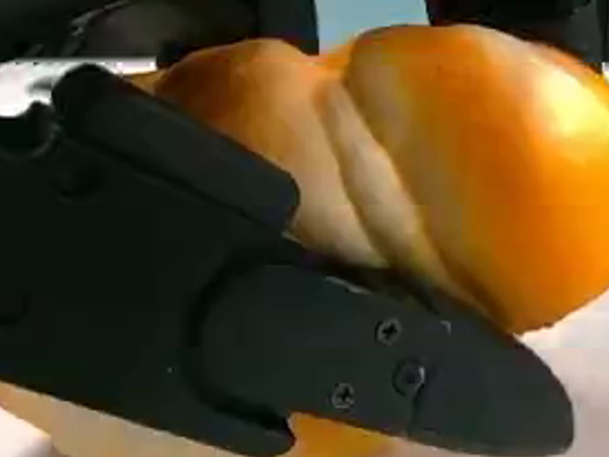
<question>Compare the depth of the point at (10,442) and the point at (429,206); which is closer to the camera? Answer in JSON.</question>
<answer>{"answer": "point at (429,206)"}</answer>
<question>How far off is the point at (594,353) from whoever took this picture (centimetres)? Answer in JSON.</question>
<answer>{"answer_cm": 17.6}</answer>
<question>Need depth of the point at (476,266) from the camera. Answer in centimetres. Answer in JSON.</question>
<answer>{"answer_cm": 11.2}</answer>
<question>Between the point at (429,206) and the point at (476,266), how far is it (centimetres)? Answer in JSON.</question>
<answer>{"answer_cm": 1.0}</answer>
